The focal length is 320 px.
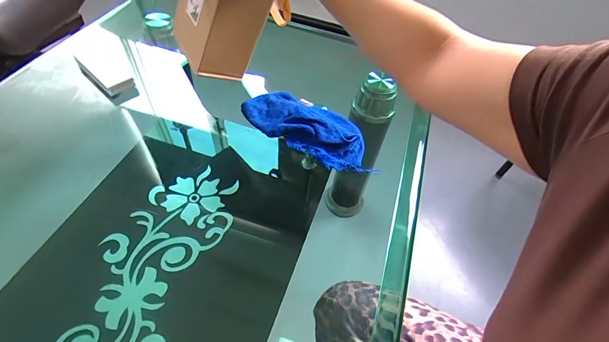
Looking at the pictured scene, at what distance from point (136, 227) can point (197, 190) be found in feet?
0.399

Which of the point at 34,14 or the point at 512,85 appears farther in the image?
the point at 34,14

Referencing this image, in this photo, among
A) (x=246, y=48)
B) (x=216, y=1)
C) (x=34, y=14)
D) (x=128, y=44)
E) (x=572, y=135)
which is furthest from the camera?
(x=128, y=44)

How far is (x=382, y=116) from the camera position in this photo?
0.640 meters

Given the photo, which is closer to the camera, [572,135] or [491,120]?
[572,135]

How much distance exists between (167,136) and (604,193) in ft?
8.956

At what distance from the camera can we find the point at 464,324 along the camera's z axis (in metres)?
0.499

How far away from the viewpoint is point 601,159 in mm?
196

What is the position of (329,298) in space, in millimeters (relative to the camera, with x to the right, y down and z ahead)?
(43, 219, 552)

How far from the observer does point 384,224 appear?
80.7 cm

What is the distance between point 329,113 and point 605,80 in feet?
1.160

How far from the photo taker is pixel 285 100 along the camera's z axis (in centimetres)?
53.0

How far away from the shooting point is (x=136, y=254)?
21.04 inches

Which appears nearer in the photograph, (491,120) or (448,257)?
(491,120)

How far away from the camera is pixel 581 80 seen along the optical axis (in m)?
0.217

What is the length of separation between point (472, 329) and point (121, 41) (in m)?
2.526

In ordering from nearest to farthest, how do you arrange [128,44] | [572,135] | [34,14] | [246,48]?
[572,135]
[246,48]
[34,14]
[128,44]

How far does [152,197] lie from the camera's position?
599mm

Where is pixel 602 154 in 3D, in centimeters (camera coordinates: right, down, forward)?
(18.1, -1.0, 19.6)

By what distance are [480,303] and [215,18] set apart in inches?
34.81

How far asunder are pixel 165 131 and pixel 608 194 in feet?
8.890

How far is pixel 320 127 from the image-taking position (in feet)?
1.607

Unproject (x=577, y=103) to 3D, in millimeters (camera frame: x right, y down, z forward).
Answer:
(184, -46, 218)
